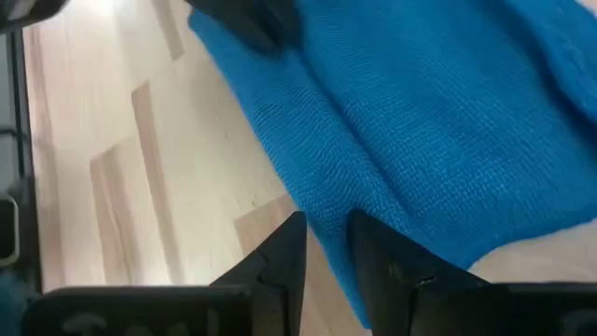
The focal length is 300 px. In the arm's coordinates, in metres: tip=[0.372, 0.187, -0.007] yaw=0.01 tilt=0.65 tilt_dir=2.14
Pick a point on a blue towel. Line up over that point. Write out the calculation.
Blue towel: pixel (422, 116)
Going straight down, the gripper lands at: (327, 220)
Offset right in the picture ≈ 0.035 m
Offset up in the picture ≈ 0.037 m
Picture right, in the arm's axes = (cos(yaw), sin(yaw)) = (cos(0.01), sin(0.01)) = (1.000, 0.010)
Picture up, in the arm's axes = (-sin(yaw), cos(yaw)) = (-0.010, 1.000)
Move = offset right * picture right + offset up * picture up = 0.035 * (1.000, 0.010) + 0.037 * (-0.010, 1.000) = (0.035, 0.037) m
Target = tip + move = (0.372, 0.187) + (0.035, 0.037) = (0.407, 0.224) m
Distance to move = sqrt(0.035^2 + 0.037^2) = 0.051 m
Lined up before moving (within 0.02 m)? 0.051 >= 0.02, so no
